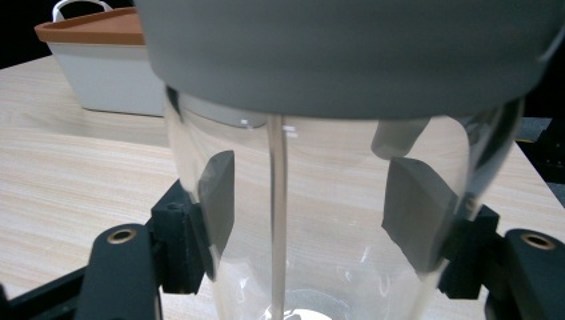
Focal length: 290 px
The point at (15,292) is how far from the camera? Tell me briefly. It's 6.4 inches away.
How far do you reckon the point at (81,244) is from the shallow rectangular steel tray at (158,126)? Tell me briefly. I don't see a shallow rectangular steel tray.
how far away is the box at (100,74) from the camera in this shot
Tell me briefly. 12.9 inches from the camera.
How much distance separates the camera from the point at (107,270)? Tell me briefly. Roughly 2.2 inches.
